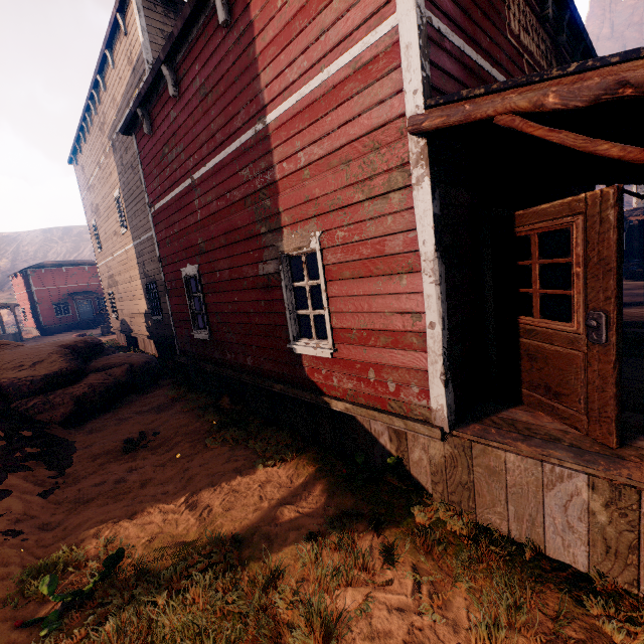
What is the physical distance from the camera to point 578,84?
6.81 ft

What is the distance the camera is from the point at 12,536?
12.7 ft

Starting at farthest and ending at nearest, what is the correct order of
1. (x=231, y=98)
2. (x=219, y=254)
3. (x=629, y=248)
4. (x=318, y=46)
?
(x=629, y=248) → (x=219, y=254) → (x=231, y=98) → (x=318, y=46)

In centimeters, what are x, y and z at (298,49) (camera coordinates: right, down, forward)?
(-28, -327, 387)

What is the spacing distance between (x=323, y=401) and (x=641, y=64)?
4345 mm

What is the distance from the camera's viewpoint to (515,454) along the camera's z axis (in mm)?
2973

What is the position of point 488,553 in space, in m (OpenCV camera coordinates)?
(1.54, 2.15, 2.98)

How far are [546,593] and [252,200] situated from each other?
5.73 meters

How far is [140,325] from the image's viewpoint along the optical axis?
605 inches

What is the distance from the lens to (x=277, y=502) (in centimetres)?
413

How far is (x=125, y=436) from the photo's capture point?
6.75 meters

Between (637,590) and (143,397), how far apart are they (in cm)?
1002

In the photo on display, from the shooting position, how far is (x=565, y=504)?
2.76 m

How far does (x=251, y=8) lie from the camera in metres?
4.32

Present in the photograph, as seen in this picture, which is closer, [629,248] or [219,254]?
[219,254]

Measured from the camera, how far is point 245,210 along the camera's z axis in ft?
17.7

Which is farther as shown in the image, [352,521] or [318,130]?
[318,130]

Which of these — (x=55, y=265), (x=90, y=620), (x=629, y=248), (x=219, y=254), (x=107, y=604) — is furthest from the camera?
(x=55, y=265)

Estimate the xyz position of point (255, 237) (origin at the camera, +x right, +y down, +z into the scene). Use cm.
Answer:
(-111, -140, 536)

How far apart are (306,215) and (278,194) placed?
0.70m

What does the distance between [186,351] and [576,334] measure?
8466 mm

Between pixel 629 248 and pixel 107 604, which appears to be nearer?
pixel 107 604

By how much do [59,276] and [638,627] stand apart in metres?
45.3
